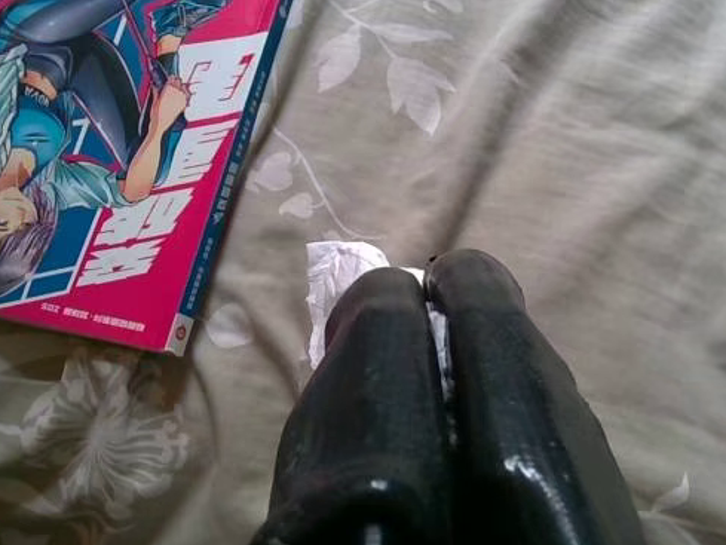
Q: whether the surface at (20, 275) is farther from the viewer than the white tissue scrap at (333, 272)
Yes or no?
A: Yes.
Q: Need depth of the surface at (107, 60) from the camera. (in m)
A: 0.287 metres.
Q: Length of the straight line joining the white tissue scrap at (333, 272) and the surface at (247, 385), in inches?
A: 4.6 inches.
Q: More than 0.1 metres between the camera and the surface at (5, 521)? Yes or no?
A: Yes.
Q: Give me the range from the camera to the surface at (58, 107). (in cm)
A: 28.2 centimetres.
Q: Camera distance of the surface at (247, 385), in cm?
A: 25.8 centimetres.
